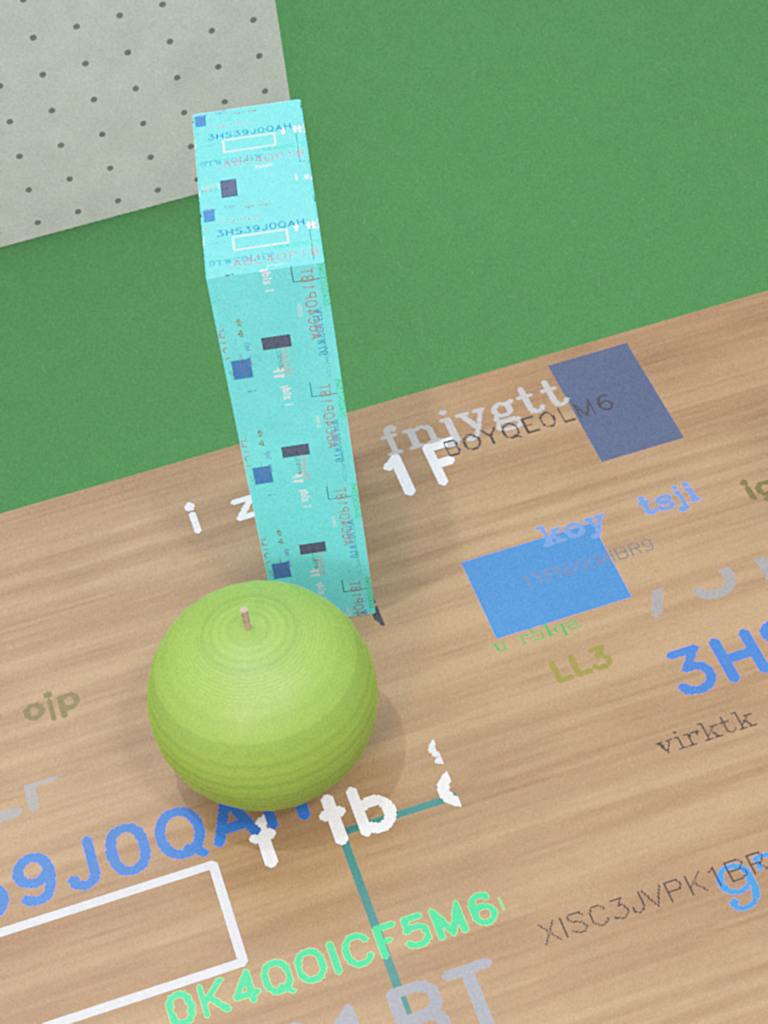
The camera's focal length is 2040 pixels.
1. Camera-to-box @ (281, 348) range? I need it in cm.
approx. 68.4 cm
2. What distance separates the surface at (510, 902) from the camera? I need it in cm.
approx. 70.0 cm
3. The surface at (319, 488) closer than the surface at (515, 222)? (yes/no)
yes
4. Compute the depth difference, the surface at (80, 597) minus the surface at (250, 401). I need it in cm.
approx. 11.1 cm
5. From the camera's point of view, which is nearer: the surface at (305, 677) or the surface at (357, 443)?
the surface at (305, 677)
6. How far are the surface at (319, 488) and the box @ (281, 348) from each other? I need it in cm.
approx. 7.1 cm
